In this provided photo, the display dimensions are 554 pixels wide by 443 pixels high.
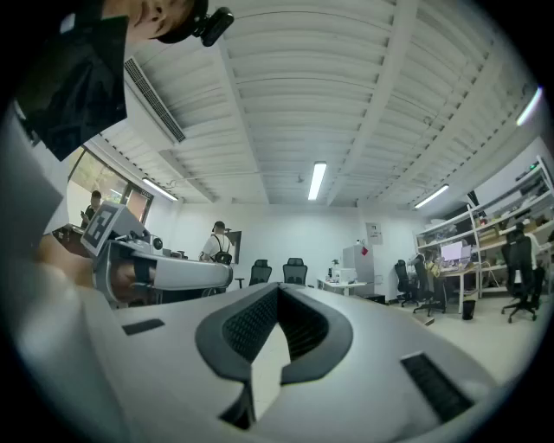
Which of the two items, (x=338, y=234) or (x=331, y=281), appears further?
(x=338, y=234)

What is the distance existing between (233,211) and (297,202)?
1.880 m

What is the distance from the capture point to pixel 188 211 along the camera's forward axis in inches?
153.38

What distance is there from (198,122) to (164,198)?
3.432 meters

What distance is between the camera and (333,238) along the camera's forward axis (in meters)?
3.182

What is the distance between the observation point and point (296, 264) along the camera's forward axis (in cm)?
260.8

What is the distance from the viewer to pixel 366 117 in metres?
1.245

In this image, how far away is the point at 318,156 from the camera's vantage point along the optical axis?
83.08 inches

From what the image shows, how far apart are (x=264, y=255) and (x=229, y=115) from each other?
9.603 feet

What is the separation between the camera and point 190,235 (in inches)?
140.50

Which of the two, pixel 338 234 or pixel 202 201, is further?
pixel 202 201

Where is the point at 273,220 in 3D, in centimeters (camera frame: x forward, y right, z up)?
(351.0, -10.5, 0.0)

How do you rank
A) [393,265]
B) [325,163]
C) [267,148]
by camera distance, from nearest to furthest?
1. [325,163]
2. [267,148]
3. [393,265]

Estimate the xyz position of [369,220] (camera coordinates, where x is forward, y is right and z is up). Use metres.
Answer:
(3.073, 2.431, 0.000)

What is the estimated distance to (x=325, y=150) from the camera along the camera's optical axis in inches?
77.27

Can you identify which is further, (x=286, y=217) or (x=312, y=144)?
(x=286, y=217)

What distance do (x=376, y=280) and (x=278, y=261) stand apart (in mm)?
2445

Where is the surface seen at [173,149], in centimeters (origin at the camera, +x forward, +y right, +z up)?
(196.2, -203.3, 138.6)

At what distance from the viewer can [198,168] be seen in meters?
2.542

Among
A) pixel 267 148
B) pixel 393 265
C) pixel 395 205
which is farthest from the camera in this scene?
pixel 395 205

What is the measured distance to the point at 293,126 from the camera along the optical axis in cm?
162.3

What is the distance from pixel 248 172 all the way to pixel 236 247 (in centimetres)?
157.4

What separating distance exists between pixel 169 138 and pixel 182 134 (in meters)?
0.222
